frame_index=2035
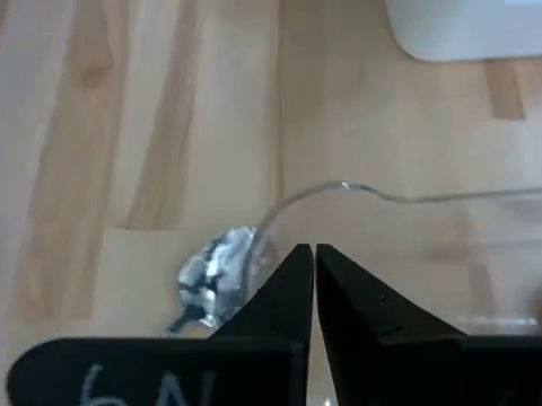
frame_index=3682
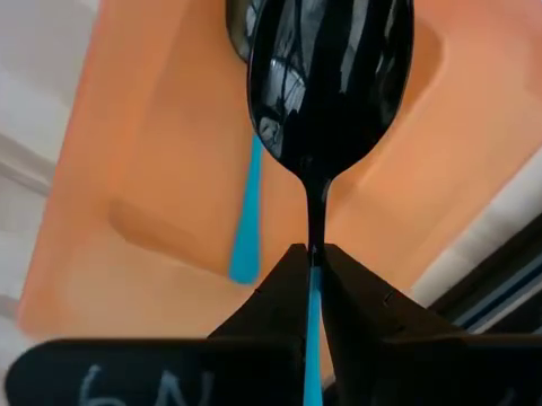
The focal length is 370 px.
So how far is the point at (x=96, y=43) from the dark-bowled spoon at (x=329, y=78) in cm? 12.0cm
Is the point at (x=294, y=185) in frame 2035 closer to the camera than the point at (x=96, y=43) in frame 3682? no
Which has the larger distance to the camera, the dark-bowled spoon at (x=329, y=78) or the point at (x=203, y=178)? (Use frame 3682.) the point at (x=203, y=178)
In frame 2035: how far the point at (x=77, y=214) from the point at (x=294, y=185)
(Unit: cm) 12.4cm
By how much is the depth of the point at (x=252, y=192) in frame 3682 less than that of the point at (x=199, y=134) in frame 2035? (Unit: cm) 3.6cm
